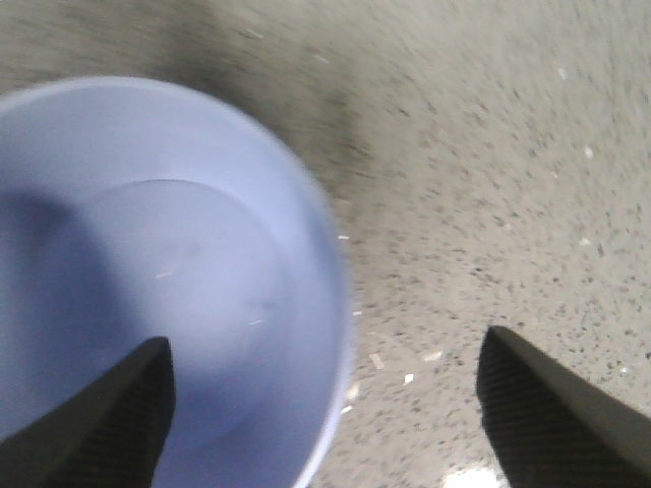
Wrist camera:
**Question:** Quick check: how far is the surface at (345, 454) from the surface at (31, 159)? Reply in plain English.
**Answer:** Around 16.7 cm.

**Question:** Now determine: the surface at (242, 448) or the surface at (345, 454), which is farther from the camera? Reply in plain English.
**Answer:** The surface at (345, 454), I'd say.

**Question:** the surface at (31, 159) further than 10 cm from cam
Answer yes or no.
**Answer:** Yes.

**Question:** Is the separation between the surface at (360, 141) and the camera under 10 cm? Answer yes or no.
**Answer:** No.

